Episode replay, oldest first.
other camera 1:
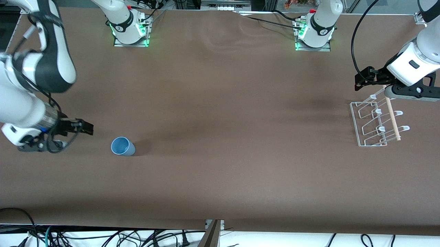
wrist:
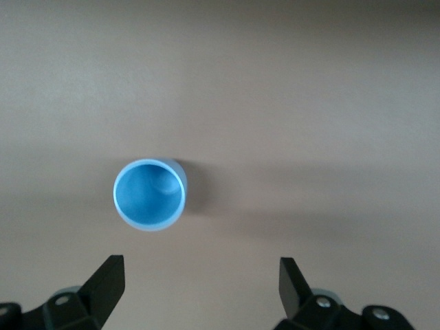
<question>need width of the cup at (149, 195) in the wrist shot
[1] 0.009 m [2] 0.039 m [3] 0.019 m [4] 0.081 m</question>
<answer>4</answer>
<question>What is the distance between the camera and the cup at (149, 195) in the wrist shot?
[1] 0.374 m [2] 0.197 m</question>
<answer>1</answer>
